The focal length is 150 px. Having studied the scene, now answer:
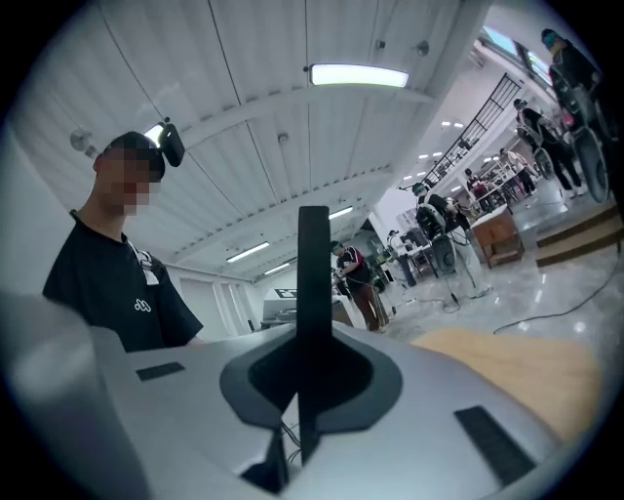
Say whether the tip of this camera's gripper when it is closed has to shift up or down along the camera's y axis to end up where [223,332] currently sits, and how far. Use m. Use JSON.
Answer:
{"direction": "down", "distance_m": 2.094}

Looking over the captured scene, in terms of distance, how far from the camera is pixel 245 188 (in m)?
2.019

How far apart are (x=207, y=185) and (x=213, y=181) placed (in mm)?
103

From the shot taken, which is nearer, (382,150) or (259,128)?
(259,128)

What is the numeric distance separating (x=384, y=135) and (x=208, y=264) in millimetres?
4880

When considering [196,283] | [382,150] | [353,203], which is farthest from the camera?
[353,203]

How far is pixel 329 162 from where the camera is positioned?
2.279 meters

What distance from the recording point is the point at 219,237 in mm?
2553

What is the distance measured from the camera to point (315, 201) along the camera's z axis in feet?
10.279

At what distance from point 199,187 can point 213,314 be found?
10.372 ft

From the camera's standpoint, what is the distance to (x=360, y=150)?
7.432 ft

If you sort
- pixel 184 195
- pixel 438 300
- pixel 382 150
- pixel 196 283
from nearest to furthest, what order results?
pixel 184 195 < pixel 438 300 < pixel 382 150 < pixel 196 283

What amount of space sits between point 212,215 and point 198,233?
559mm

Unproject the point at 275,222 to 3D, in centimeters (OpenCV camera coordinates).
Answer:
(-92.6, -69.2, 324.5)

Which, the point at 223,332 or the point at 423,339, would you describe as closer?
the point at 423,339

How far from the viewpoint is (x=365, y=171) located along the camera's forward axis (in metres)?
2.903

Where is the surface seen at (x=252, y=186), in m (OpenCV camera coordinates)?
(-0.976, -1.013, 2.031)

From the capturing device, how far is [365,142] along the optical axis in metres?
2.095

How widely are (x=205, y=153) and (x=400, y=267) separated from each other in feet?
15.369

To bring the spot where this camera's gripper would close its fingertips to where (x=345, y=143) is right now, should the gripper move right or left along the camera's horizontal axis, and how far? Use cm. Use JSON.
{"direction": "right", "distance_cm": 47.0}

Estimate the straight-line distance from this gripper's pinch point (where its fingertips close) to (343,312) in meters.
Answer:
2.005

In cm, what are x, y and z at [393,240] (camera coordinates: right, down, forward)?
(228.1, -35.2, 406.5)

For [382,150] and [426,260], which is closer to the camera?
[382,150]

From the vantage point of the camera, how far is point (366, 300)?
2206 mm

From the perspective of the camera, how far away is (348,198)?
12.282 ft

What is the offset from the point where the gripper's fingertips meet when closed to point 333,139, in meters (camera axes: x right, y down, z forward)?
(0.267, -1.721, 1.743)

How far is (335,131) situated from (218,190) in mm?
1857
